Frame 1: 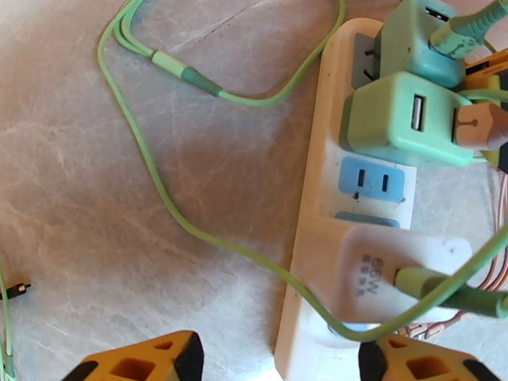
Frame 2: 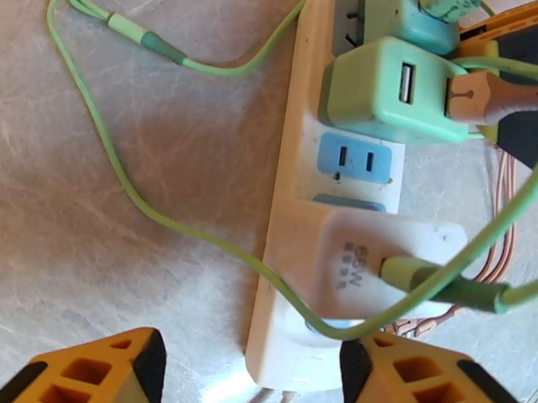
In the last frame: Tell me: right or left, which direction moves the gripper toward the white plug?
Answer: right
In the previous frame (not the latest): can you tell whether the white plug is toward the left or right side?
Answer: right
